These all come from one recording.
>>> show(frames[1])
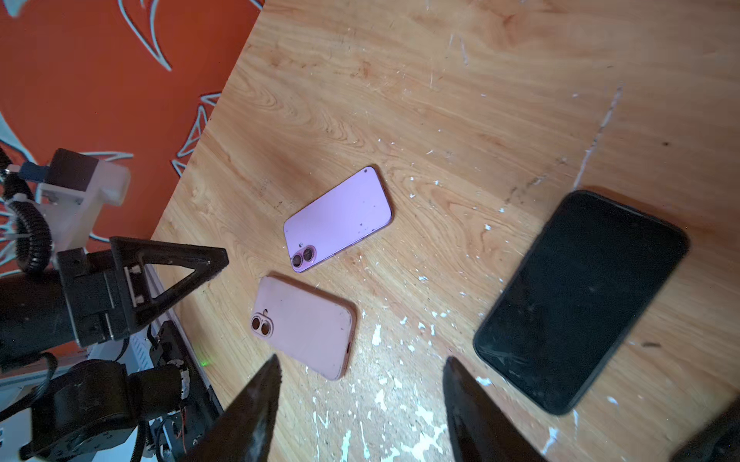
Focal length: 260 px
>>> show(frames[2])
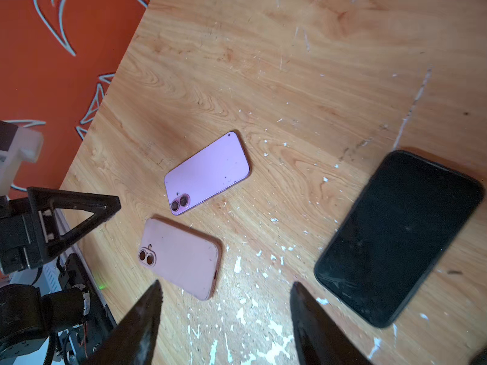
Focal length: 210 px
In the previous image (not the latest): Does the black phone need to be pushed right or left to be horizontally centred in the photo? Left
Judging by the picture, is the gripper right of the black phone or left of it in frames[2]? Left
